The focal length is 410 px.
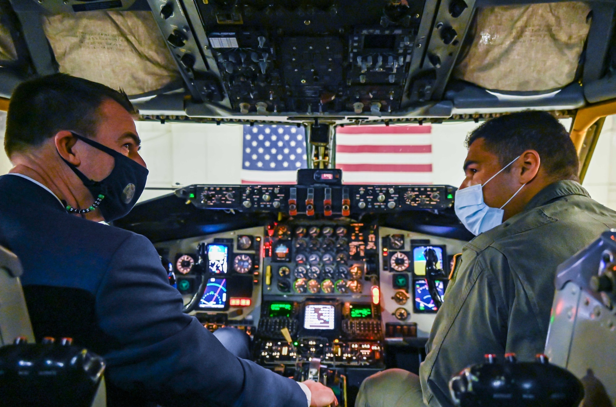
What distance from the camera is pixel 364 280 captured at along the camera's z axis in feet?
10.7

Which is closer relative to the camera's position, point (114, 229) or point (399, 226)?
point (114, 229)

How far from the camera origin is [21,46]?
2.45m

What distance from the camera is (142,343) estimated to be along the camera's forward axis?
0.97 m

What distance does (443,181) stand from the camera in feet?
22.4

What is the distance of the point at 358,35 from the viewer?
7.13 ft

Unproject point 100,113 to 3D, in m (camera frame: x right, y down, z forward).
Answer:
(-0.64, -0.28, 1.25)

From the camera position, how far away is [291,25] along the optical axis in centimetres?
214

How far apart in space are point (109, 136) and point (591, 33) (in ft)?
8.33

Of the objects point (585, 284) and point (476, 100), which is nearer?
point (585, 284)

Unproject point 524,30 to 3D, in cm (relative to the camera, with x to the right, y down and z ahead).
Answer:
(123, -98, 230)

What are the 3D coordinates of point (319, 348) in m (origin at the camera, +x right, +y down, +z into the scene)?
(0.08, 1.01, 2.81)

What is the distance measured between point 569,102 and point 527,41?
1.91 feet

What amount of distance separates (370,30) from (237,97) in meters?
1.01

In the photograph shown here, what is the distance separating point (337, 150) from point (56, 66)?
4342mm

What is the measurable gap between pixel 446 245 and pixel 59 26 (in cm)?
307

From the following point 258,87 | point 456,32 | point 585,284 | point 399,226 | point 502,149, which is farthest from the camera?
point 399,226

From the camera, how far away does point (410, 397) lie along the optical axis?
5.62 feet

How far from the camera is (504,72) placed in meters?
2.54

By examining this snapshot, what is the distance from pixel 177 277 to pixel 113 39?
184cm

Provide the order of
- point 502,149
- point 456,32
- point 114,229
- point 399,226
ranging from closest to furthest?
point 114,229 → point 502,149 → point 456,32 → point 399,226

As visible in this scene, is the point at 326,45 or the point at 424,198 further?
the point at 424,198

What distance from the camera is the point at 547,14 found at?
2221mm
